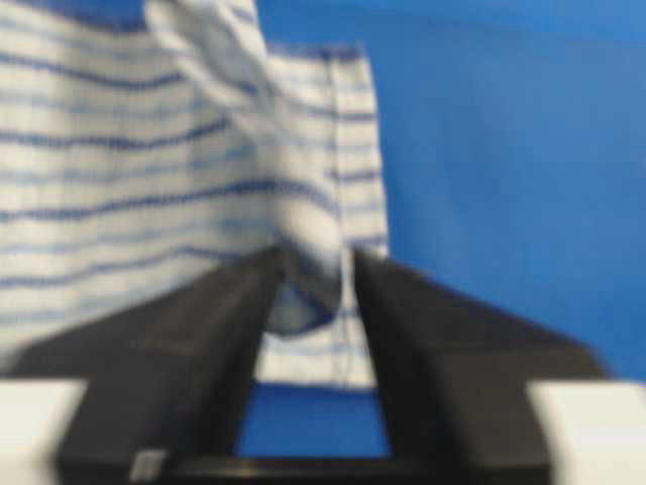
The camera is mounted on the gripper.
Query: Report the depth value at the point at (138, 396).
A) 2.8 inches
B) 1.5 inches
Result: A
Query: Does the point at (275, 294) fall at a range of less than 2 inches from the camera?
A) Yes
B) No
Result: B
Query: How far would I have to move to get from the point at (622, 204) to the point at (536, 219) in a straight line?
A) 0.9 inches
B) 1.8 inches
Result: B
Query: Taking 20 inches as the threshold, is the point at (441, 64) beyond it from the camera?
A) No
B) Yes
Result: A
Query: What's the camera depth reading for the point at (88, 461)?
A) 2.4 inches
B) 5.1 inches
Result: A
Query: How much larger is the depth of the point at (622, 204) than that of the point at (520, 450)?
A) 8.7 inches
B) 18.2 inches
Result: A
